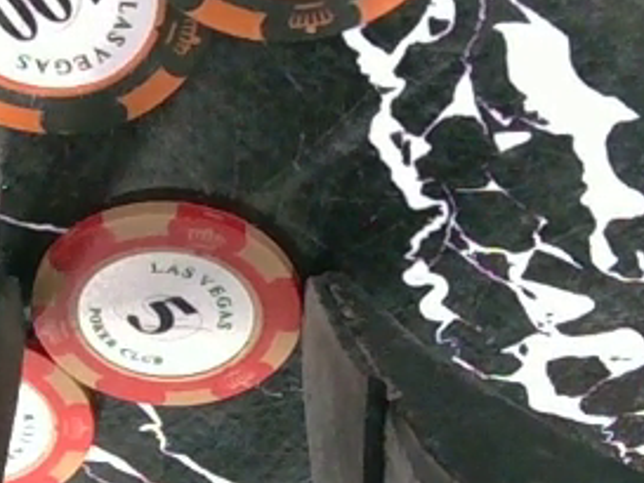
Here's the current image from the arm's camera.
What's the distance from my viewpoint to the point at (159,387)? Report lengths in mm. 158 millimeters
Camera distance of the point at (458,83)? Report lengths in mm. 130 millimeters
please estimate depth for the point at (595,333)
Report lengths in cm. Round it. 16 centimeters
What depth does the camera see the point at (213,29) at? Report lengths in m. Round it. 0.11 meters
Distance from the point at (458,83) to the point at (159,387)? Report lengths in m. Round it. 0.07 meters
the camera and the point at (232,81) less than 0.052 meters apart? no
